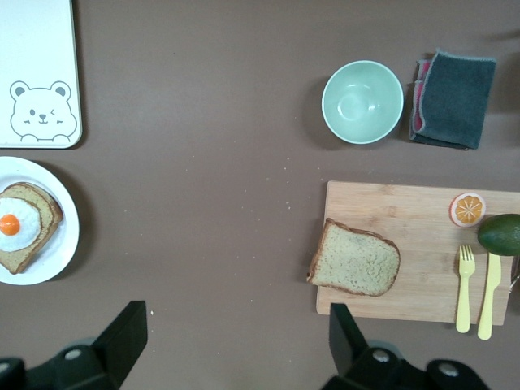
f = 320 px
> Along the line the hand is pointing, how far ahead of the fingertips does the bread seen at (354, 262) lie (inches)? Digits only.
13.9
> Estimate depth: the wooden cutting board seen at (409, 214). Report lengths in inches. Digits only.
20.8
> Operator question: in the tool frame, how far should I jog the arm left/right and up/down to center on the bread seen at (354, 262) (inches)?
right: 6.7 and down: 3.6
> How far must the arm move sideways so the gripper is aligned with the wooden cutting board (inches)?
right: 10.3
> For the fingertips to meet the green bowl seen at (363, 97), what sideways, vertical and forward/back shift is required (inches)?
right: 6.9, up: 7.0 and forward: 14.1
